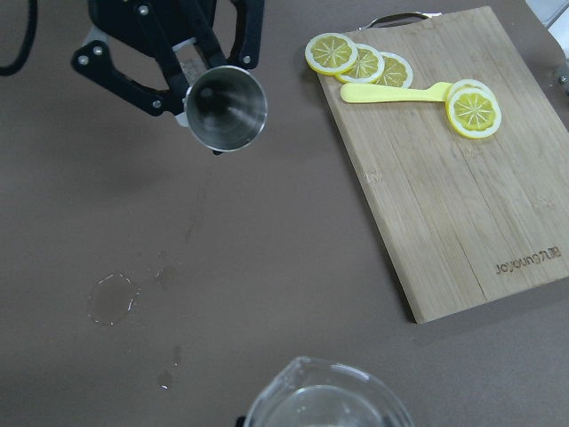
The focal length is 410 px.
**Question:** I'd like to know how much farther the spot at pixel (265, 48) is than the spot at pixel (309, 342) from where the camera is.
A. 0.073 m
B. 0.199 m
C. 0.120 m
D. 0.329 m
**Answer:** C

**Question:** How far is the spot at pixel (246, 80) from me, looking through this camera?
A. 0.428 m
B. 0.230 m
C. 0.123 m
**Answer:** B

**Question:** I'd like to know how much farther the spot at pixel (556, 76) is than the spot at pixel (352, 325) from where the camera is.
A. 0.114 m
B. 0.430 m
C. 0.222 m
**Answer:** A

**Question:** Measure the straight-line distance from the spot at pixel (265, 48) to the spot at pixel (246, 80).
A. 0.158 m
B. 0.281 m
**Answer:** B

**Question:** depth of the spot at pixel (379, 61)
A. 0.452 m
B. 0.948 m
C. 0.216 m
**Answer:** A

